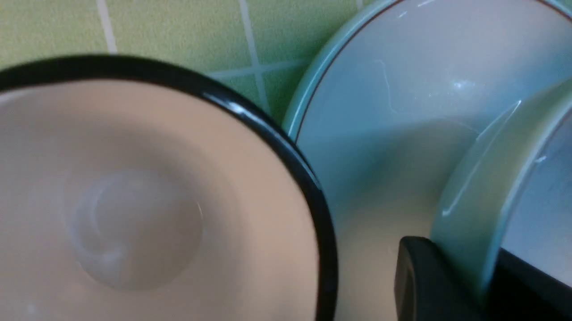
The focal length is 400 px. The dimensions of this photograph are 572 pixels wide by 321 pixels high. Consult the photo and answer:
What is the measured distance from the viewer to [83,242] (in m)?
0.117

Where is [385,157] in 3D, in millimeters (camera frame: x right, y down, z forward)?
(35, -3, 144)

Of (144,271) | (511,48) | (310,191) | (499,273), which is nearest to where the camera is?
(310,191)

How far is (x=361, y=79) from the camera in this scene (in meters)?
0.136

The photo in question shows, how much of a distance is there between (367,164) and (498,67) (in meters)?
0.060

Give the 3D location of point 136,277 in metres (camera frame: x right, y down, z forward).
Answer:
(-0.046, 0.034, 0.123)

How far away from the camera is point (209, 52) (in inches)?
5.52

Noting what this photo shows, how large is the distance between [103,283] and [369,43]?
0.111 m

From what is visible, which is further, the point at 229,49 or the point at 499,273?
the point at 229,49

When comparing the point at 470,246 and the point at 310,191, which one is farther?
the point at 470,246

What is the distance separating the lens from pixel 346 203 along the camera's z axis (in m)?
0.140

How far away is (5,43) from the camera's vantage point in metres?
0.119

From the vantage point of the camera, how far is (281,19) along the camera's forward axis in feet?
0.485

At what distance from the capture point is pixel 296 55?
0.490 ft

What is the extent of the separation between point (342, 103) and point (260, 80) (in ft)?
0.103

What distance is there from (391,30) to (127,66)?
0.328 feet

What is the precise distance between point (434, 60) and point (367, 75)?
0.085ft

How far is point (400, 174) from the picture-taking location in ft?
0.480

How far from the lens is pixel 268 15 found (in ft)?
0.480

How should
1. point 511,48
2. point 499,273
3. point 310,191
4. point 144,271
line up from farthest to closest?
point 511,48 → point 144,271 → point 499,273 → point 310,191

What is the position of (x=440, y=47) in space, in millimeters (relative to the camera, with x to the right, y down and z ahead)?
(53, -41, 141)

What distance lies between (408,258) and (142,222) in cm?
7.8

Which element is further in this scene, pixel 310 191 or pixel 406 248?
pixel 406 248
